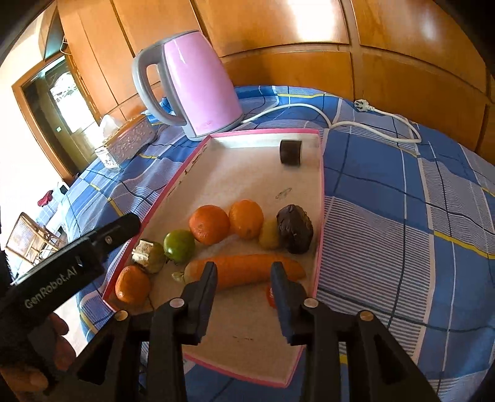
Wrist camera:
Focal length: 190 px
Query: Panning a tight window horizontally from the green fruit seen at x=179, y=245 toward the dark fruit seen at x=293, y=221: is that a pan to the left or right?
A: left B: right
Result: B: right
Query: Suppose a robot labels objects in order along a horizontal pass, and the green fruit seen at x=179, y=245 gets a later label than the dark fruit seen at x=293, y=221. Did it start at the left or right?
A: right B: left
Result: A: right
